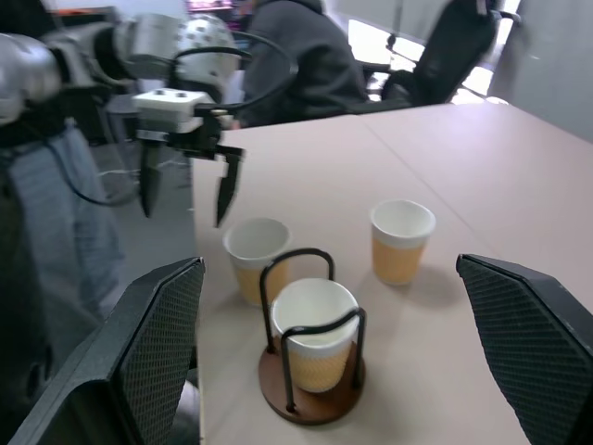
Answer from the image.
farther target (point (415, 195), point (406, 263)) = point (415, 195)
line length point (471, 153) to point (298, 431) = 600 millimetres
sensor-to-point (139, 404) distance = 64 millimetres
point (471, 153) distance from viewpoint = 698 millimetres
